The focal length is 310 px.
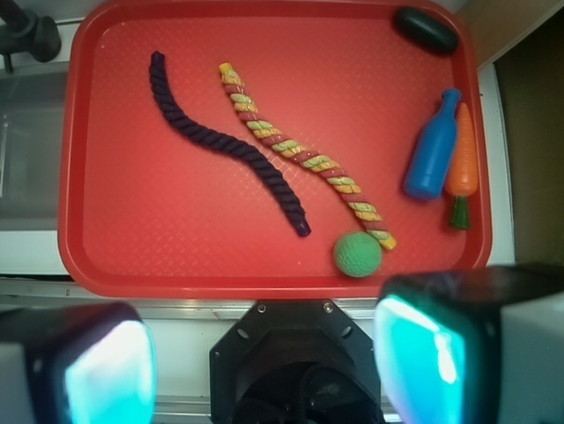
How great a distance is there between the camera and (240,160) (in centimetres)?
29.6

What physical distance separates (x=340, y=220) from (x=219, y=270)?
124 mm

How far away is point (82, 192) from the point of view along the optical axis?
28.5 centimetres

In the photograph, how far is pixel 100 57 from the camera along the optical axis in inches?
11.70

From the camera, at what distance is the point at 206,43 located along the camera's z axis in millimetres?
304

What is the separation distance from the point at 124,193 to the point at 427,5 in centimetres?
36.3

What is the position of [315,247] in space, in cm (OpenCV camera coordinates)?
(3.2, 3.4, 29.2)

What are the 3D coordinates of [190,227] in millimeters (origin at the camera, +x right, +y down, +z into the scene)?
(-88, 15, 289)

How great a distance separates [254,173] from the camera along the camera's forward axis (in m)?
0.295

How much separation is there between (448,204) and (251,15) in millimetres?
275

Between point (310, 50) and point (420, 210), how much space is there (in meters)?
0.193

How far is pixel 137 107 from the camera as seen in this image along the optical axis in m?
0.295

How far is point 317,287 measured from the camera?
0.275 metres

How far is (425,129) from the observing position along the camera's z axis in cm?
29.0

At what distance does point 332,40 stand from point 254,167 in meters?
0.157

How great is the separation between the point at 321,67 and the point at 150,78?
0.172 m

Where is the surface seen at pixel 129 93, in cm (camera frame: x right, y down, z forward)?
(-15.3, -12.0, 29.6)

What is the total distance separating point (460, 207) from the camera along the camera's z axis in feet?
0.926
